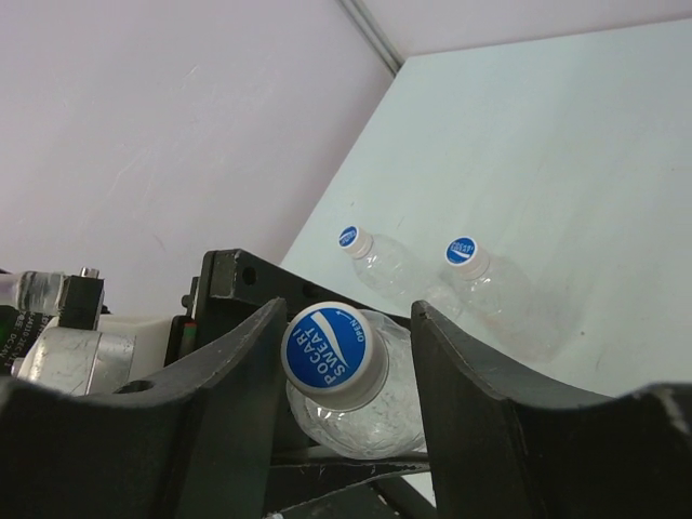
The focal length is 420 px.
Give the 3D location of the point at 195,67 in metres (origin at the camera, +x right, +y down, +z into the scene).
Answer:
(-0.270, -0.338, 0.727)

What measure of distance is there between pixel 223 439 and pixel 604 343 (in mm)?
465

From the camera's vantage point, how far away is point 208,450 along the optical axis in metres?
0.070

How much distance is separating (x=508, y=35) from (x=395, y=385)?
77.0 cm

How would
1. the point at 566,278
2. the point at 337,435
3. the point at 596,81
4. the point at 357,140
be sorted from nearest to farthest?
the point at 337,435, the point at 566,278, the point at 596,81, the point at 357,140

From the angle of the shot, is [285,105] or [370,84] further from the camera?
[370,84]

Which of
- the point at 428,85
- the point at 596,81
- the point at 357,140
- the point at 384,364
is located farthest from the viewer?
the point at 357,140

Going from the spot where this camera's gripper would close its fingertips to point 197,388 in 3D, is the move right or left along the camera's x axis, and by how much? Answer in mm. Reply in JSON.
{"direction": "left", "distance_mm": 26}

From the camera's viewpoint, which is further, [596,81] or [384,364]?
[596,81]

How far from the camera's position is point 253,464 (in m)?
0.100

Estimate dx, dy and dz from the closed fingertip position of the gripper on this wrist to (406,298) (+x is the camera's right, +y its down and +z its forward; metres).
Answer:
(0.067, 0.027, 0.359)

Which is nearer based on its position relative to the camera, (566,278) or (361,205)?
(566,278)

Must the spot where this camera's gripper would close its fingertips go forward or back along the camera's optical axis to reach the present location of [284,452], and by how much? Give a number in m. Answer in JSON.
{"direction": "forward", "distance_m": 0.045}

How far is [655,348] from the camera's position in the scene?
0.408m

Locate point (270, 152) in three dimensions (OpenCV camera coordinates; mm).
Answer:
(-162, -221, 856)

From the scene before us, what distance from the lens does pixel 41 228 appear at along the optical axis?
0.655 m

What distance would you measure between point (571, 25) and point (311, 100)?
48.3cm

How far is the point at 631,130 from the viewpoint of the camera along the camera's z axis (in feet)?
1.723

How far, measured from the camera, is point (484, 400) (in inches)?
2.66

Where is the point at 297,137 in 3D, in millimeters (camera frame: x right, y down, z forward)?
(-111, -260, 884)

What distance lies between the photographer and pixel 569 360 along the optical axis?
0.452 meters

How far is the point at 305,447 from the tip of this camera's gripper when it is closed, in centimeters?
9.5

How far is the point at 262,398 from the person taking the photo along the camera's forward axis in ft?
0.357

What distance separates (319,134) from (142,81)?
1.172ft

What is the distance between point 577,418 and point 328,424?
0.442 ft

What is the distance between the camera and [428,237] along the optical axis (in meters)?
0.655

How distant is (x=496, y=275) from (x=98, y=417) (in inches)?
13.68
